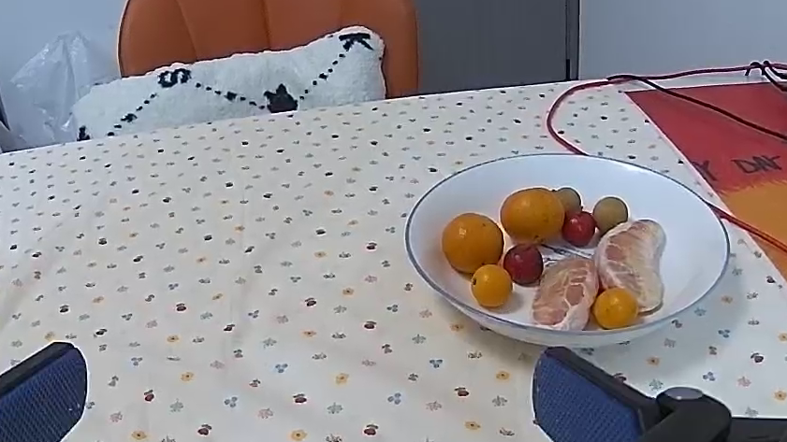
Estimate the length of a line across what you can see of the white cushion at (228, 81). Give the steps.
Actual size ≈ 46.8 cm
Edge pixels: (76, 103), (380, 61)
Size in the image = √((380 − 76)² + (103 − 61)²) = 307 px
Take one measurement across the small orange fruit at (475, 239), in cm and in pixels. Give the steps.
Actual size ≈ 3.8 cm
Edge pixels: (445, 253), (499, 229)
Size in the image = √((499 − 445)² + (253 − 229)²) = 59 px
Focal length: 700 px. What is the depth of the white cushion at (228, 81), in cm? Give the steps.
Distance = focal length × actual size / size in the image = 700 × 46.8 / 307 = 106.7 cm
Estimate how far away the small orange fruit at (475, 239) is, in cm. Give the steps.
Distance = focal length × actual size / size in the image = 700 × 3.8 / 59 = 45.1 cm
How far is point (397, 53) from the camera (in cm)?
107.4
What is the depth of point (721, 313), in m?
0.370
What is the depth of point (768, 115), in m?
0.602
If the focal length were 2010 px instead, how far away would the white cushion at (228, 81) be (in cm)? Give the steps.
Distance = focal length × actual size / size in the image = 2010 × 46.8 / 307 = 306.4 cm
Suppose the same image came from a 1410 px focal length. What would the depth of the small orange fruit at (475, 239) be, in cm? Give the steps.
Distance = focal length × actual size / size in the image = 1410 × 3.8 / 59 = 90.8 cm
